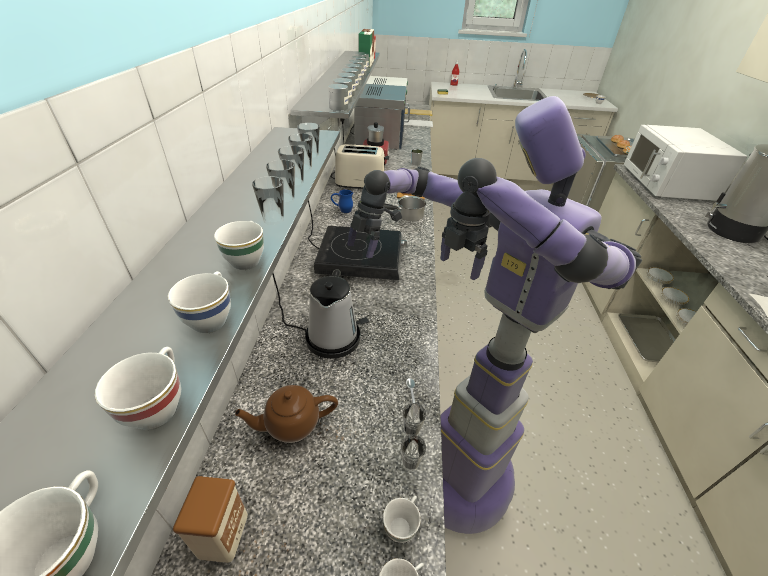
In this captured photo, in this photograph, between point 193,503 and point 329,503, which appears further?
point 329,503

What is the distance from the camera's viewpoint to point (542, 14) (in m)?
3.703

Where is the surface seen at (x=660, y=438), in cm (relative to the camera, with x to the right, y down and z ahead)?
(143.0, 77.8, 202.7)

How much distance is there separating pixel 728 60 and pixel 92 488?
11.454 ft

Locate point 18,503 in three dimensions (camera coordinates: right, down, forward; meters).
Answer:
(-0.314, 0.185, 0.337)

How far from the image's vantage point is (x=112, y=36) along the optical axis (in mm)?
603

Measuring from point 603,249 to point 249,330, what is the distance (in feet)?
3.352

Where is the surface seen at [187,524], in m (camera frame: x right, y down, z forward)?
(-0.357, 0.430, 0.713)

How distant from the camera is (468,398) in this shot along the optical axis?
52.90 inches

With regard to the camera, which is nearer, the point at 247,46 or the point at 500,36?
the point at 247,46

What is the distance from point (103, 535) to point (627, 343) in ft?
8.893

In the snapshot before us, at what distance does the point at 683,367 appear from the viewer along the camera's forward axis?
73.96 inches

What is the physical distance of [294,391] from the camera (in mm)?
991

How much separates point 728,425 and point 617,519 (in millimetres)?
609

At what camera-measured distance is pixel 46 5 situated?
493 mm

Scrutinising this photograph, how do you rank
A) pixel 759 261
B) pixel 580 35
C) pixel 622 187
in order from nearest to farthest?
pixel 759 261 → pixel 622 187 → pixel 580 35

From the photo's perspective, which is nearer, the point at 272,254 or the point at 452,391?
the point at 272,254

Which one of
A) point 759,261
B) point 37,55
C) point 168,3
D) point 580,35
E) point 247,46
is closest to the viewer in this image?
point 37,55

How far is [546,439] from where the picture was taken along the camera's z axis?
2.013m

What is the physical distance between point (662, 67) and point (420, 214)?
8.618 feet

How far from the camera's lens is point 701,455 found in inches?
68.10

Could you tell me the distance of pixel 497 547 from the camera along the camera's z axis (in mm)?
1629

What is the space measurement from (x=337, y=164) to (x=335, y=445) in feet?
5.005
